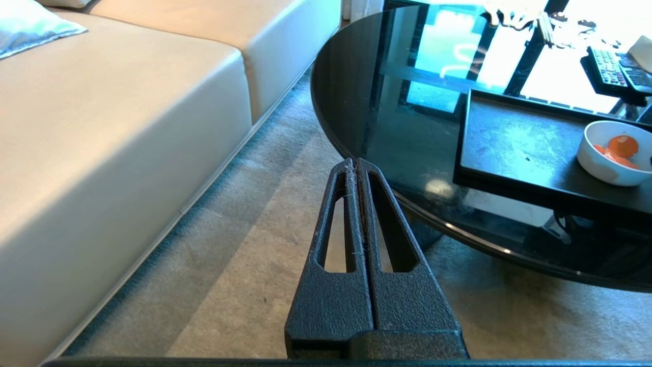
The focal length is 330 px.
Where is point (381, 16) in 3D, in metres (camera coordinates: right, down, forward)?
(0.162, -0.503, 0.950)

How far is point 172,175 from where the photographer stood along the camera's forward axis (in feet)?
2.46

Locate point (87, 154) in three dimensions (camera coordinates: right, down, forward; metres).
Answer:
(-0.406, -0.063, 0.564)

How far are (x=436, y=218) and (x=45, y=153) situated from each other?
64.5 cm

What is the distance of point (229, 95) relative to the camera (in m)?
0.89

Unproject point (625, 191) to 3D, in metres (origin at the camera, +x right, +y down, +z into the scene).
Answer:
(0.464, 0.000, 0.508)

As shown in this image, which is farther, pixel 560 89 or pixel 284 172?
pixel 284 172

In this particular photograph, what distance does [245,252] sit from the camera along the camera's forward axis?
3.031ft

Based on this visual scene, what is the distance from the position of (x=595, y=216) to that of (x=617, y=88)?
16.86 inches

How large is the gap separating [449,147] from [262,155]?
29.98 inches

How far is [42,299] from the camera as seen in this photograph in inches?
21.36

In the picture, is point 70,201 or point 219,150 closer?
point 70,201

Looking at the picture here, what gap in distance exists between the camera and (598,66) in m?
0.76

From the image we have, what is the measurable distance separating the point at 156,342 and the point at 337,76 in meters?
0.73

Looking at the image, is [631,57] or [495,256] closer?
[495,256]

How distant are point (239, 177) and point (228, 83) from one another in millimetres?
344

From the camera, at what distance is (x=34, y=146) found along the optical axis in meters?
0.57

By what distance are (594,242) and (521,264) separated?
112 millimetres

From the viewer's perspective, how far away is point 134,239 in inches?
27.53

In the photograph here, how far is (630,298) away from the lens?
85.6 centimetres

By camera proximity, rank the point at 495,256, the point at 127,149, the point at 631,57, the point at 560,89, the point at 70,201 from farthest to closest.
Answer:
the point at 631,57 → the point at 560,89 → the point at 127,149 → the point at 70,201 → the point at 495,256

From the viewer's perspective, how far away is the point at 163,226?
0.78 metres

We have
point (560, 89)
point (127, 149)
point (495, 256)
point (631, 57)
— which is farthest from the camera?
point (631, 57)
